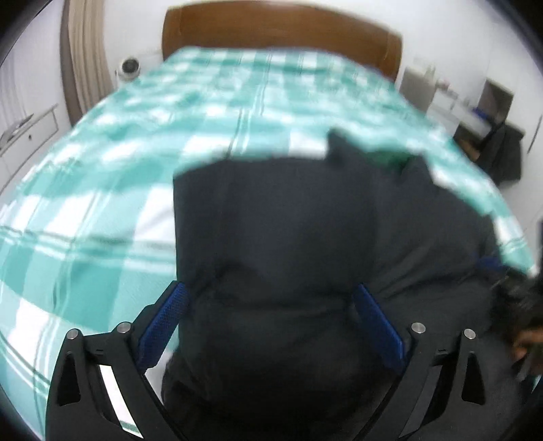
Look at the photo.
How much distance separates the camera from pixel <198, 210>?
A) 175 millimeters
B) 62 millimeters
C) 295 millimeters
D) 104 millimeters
A
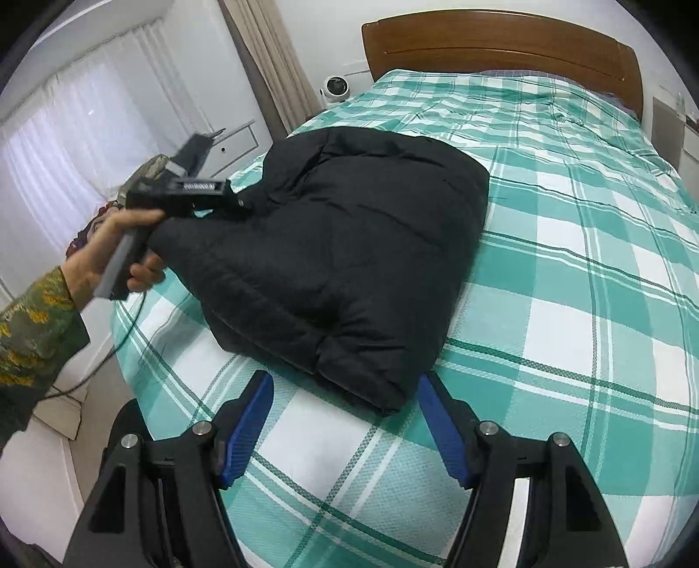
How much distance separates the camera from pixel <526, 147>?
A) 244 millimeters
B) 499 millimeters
B
